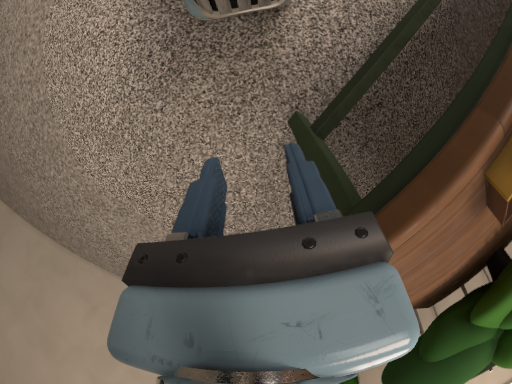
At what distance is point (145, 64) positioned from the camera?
0.752 metres

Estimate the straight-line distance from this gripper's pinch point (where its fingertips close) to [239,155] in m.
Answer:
0.974

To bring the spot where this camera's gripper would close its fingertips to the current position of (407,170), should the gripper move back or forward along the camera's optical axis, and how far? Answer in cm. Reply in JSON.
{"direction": "forward", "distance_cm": 9.8}

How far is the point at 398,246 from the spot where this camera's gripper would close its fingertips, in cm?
24.0

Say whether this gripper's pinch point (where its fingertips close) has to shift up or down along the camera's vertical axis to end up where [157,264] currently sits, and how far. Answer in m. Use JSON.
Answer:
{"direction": "down", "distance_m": 0.045}

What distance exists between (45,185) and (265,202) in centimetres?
202.1

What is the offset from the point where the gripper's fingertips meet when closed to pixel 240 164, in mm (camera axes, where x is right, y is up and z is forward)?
(-86, 136, 990)

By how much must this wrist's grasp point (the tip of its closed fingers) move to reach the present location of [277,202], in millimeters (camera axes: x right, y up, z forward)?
(143, -88, 1179)

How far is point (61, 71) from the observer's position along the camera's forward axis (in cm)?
65.3

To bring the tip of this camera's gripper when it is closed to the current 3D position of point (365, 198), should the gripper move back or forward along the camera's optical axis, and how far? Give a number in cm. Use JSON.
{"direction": "forward", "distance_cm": 15.5}

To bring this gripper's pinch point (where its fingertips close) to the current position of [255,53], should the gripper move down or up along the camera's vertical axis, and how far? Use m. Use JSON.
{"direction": "up", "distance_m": 0.602}

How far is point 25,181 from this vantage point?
110.7 centimetres

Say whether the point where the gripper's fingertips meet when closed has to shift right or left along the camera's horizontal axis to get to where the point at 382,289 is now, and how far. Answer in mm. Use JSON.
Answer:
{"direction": "right", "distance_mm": 34}

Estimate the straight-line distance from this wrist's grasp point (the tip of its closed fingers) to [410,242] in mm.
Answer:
257

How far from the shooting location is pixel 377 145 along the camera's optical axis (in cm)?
106.6

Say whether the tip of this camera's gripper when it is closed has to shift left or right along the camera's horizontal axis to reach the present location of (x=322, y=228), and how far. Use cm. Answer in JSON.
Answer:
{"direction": "right", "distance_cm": 2.3}

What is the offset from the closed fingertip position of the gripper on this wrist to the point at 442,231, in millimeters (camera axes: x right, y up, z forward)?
(301, -83, 73)

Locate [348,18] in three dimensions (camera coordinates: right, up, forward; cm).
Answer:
(43.0, 80.6, 63.2)

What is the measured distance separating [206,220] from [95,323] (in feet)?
9.135

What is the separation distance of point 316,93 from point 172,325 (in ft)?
3.420
